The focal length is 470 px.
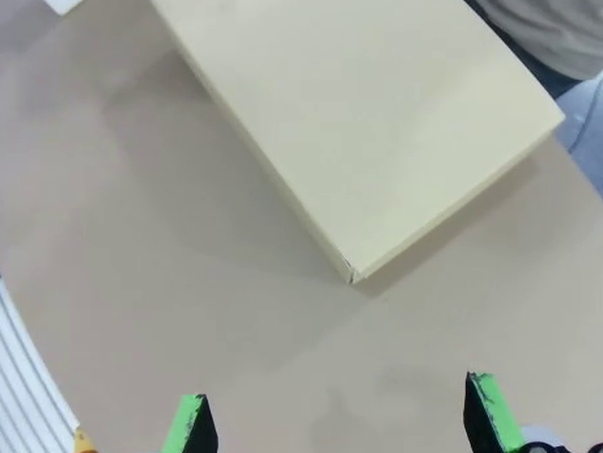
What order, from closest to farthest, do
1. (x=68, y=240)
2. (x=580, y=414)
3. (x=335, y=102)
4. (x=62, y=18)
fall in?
(x=335, y=102) → (x=580, y=414) → (x=68, y=240) → (x=62, y=18)

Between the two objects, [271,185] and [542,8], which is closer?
[271,185]

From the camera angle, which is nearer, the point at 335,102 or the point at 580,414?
the point at 335,102

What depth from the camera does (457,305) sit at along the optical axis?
43.8 centimetres

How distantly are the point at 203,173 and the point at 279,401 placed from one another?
240 millimetres

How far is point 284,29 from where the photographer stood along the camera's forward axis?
37.4 centimetres

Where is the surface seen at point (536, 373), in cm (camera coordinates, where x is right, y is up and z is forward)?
(23.3, -14.7, 41.8)

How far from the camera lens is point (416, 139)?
1.136 ft

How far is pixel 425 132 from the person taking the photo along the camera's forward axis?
34.7 cm

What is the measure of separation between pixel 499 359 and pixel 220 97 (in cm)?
35.2

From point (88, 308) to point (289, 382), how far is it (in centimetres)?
22.6

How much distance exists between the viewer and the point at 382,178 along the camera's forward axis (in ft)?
1.126

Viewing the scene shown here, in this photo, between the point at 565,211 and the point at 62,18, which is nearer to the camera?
the point at 565,211

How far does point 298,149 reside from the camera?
1.160 ft

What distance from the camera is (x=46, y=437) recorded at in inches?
22.47

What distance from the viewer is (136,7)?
53.8 centimetres

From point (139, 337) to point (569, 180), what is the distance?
479 mm

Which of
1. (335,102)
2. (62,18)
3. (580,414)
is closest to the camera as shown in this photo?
(335,102)

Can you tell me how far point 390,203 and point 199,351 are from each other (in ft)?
0.792

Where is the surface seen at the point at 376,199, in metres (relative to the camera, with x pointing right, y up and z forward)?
(0.054, 0.019, 0.341)

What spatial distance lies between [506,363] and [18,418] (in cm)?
66.3

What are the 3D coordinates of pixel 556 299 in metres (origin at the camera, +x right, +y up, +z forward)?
(0.257, -0.073, 0.430)

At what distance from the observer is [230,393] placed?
1.441 feet
